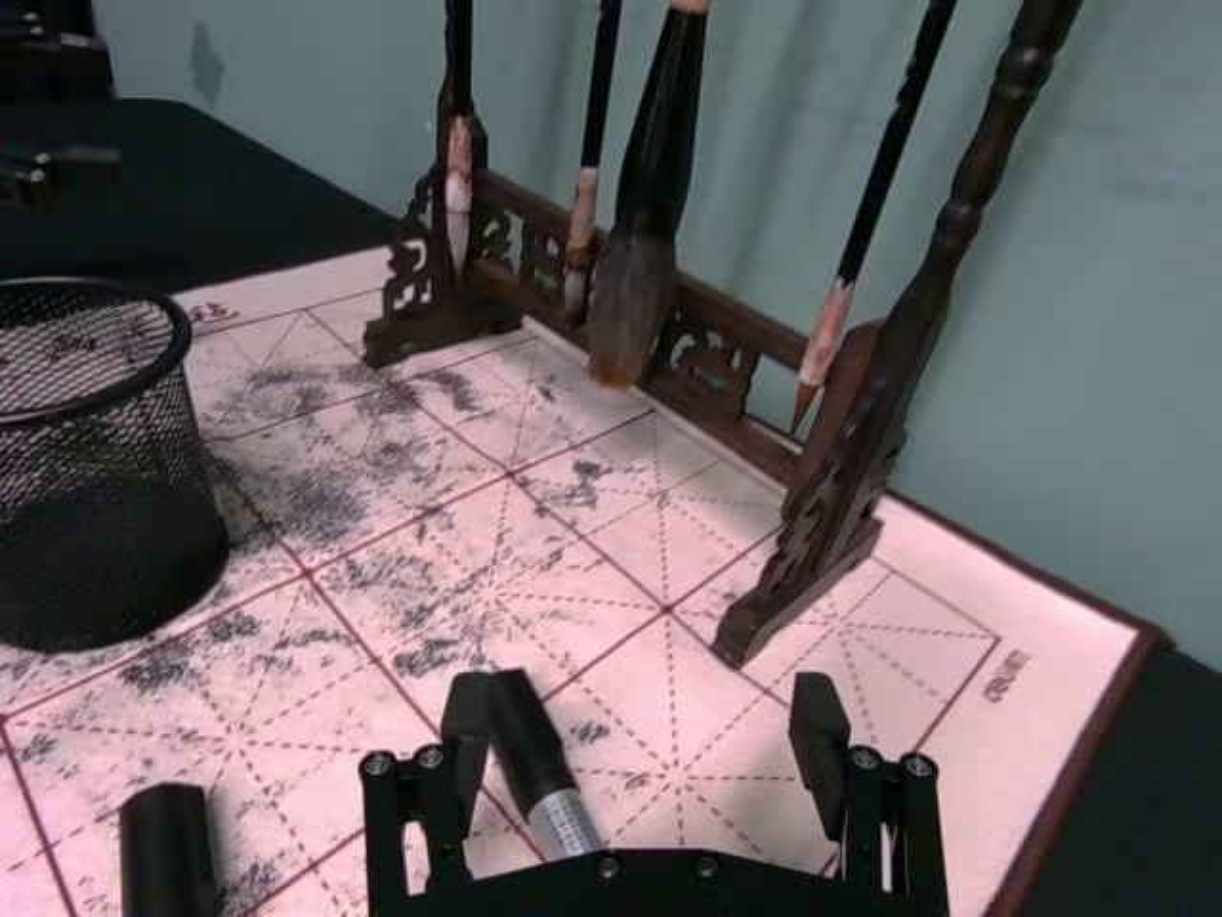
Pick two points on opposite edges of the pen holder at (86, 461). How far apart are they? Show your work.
Actual size ≈ 12.4 cm
Edges: (114, 287), (114, 642)
Apparent size = 642 - 287 = 355 px
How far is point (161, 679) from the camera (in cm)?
24.9
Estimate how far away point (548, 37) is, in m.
0.443
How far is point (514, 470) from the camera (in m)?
0.357
